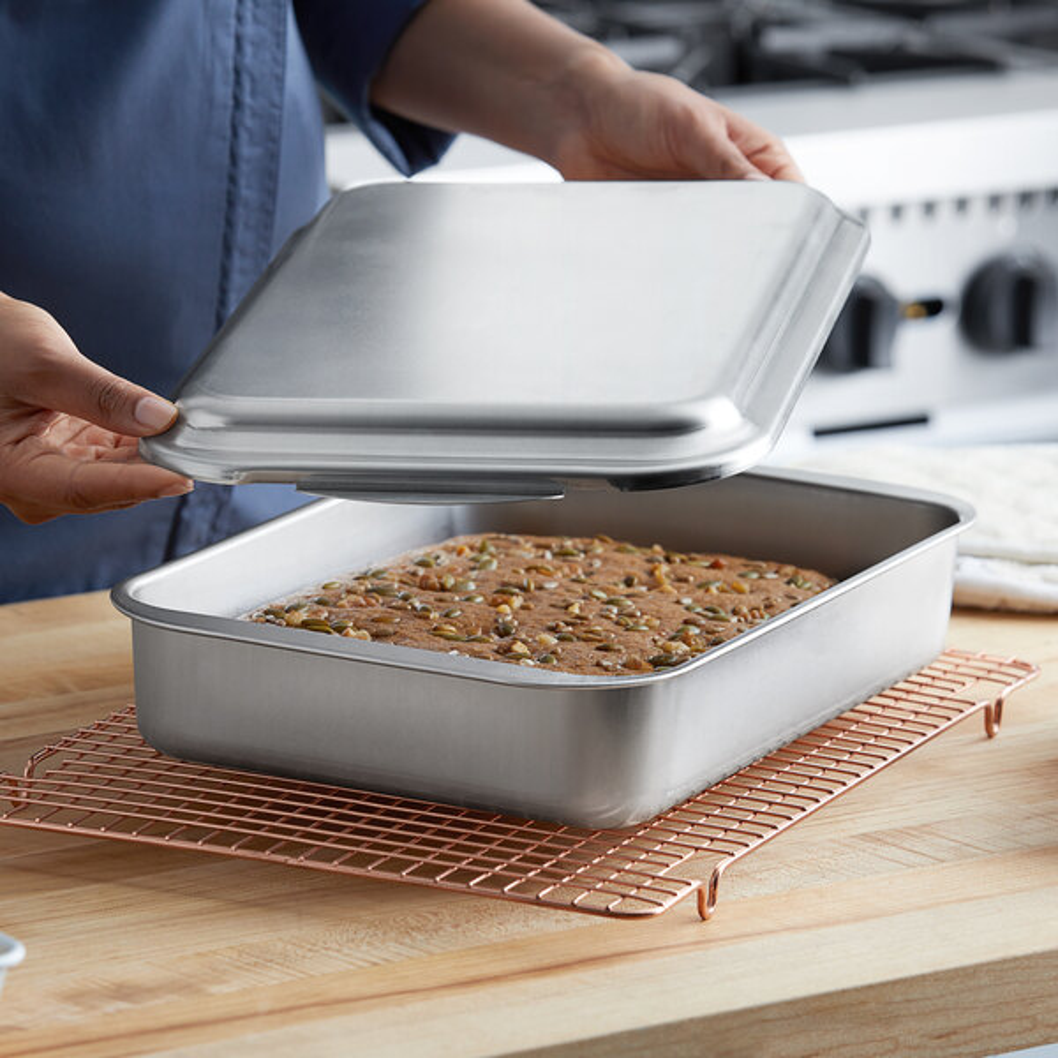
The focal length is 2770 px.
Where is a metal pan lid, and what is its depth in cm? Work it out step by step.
Pixel: (517, 341)
Edge pixels: (147, 441), (850, 283)
Size in the image = √((850 − 147)² + (441 − 283)²) = 721 px
Actual size ≈ 31.8 cm
Depth = focal length × actual size ÷ size in the image = 2770 × 31.8 ÷ 721 = 122.2 cm
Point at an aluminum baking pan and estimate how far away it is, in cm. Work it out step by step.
Pixel: (529, 706)
Edge pixels: (141, 692), (946, 607)
Size in the image = √((946 − 141)² + (692 − 607)²) = 809 px
Actual size ≈ 35.2 cm
Depth = focal length × actual size ÷ size in the image = 2770 × 35.2 ÷ 809 = 120.5 cm
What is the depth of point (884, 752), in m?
1.279
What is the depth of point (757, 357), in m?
1.202
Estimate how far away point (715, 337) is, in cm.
120.6
